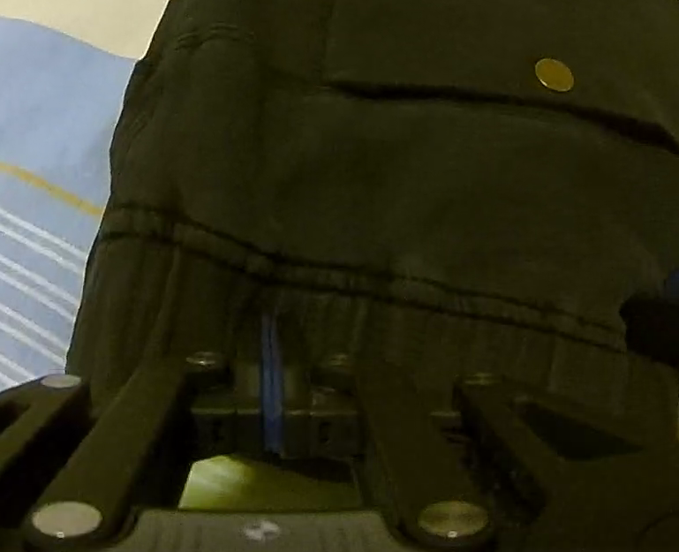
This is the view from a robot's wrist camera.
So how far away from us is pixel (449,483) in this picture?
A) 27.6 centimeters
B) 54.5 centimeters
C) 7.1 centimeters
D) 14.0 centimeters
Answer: C
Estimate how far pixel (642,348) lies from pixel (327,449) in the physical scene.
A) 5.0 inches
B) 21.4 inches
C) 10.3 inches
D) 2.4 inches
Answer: A
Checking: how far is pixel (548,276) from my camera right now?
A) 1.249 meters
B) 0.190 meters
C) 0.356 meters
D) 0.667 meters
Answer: B
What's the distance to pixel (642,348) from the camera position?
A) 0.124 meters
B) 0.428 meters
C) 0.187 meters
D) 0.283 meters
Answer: C
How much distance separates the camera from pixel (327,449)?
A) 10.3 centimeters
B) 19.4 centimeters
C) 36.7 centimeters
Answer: A
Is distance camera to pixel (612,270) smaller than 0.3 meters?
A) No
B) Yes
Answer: B
